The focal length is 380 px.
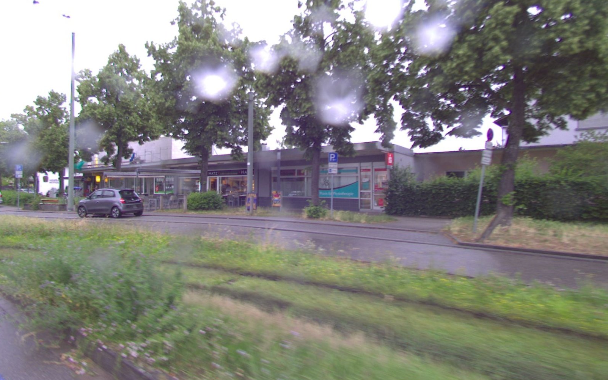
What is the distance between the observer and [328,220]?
16760 mm

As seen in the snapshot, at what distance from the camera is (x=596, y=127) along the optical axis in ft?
63.0

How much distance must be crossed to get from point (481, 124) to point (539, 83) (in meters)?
2.53

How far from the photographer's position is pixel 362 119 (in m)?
19.0

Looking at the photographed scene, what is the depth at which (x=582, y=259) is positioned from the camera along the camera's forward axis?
9.10 m

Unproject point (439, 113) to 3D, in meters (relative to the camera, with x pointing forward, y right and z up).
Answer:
(15.66, 5.49, 3.02)

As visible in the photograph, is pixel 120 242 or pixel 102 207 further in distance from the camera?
pixel 102 207

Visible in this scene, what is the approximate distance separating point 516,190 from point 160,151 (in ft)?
104

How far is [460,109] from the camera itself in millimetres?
14365

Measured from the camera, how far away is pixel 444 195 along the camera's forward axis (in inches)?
738

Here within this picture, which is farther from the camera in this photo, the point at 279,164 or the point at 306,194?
the point at 306,194

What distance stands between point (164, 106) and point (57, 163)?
901 inches

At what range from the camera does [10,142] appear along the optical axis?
133 feet

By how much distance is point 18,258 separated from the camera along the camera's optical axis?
295 inches

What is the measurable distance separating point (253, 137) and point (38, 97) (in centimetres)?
2808

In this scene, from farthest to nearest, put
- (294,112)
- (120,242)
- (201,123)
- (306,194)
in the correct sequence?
(306,194) → (201,123) → (294,112) → (120,242)

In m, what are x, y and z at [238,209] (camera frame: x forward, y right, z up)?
(26.56, -4.68, -1.35)

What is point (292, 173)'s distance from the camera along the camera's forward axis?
103 ft

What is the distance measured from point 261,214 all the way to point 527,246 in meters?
13.0

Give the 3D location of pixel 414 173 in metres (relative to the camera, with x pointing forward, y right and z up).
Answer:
(23.55, 6.70, 0.99)

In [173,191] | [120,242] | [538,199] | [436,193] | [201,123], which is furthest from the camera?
[173,191]

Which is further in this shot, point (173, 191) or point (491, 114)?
point (173, 191)

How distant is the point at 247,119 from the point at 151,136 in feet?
36.8
